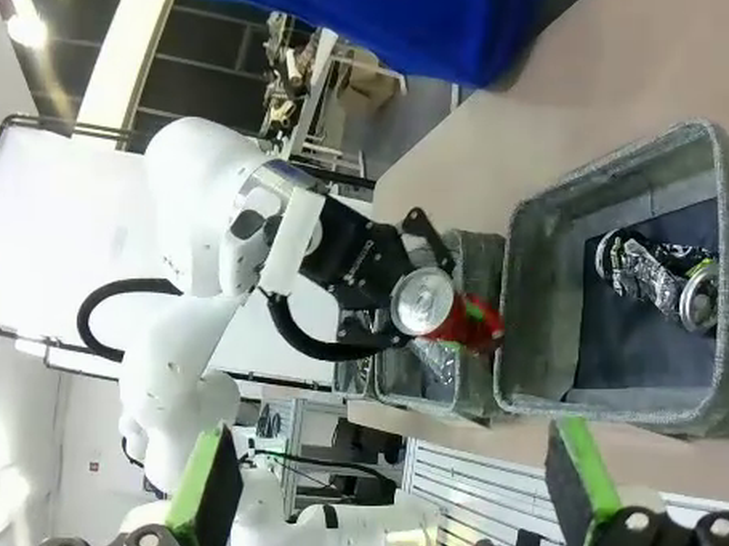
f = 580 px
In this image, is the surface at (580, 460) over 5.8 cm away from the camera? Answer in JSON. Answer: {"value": true}
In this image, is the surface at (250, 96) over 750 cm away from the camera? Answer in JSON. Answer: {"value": false}
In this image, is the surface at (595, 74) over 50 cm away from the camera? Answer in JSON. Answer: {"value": true}
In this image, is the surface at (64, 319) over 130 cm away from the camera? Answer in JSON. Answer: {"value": true}
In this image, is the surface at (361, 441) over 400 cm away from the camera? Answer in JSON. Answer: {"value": false}
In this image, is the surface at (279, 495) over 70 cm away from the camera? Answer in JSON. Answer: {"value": true}
